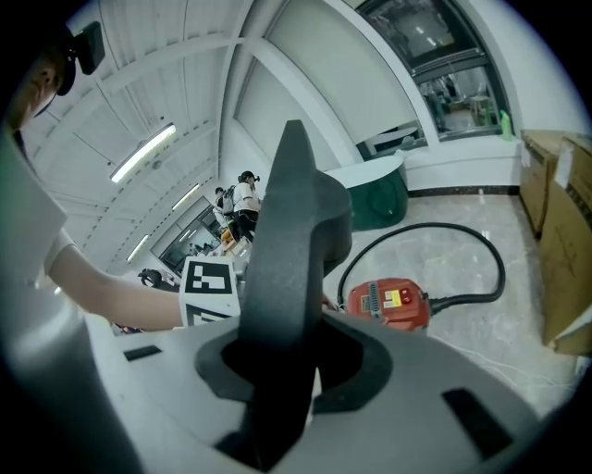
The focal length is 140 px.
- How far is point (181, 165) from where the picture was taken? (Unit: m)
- Around 2.69 m
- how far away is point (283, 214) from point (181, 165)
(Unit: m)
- Around 4.34 m
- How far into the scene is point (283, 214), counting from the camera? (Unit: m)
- Around 0.08 m
